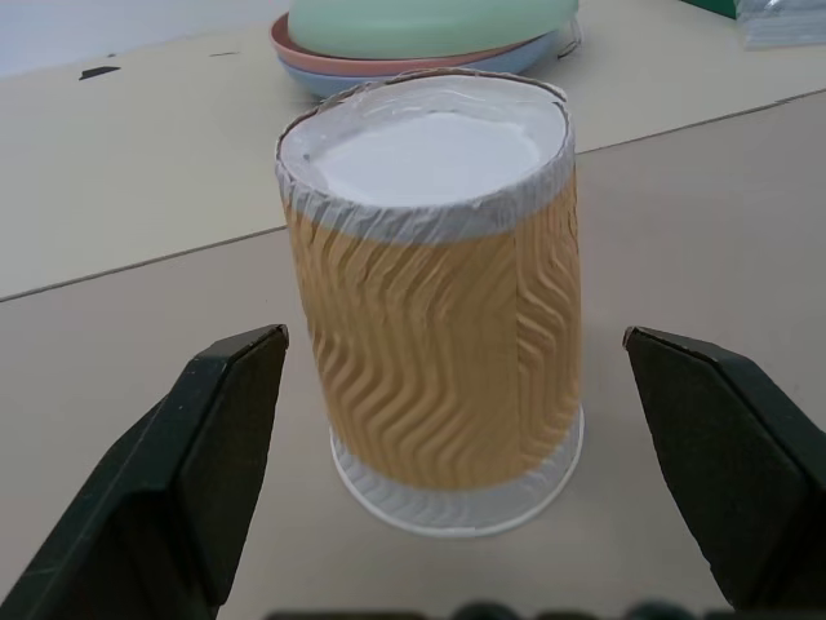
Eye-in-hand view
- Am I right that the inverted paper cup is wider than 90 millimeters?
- no
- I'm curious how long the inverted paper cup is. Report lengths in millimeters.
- about 111 millimeters
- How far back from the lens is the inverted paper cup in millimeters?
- about 90 millimeters
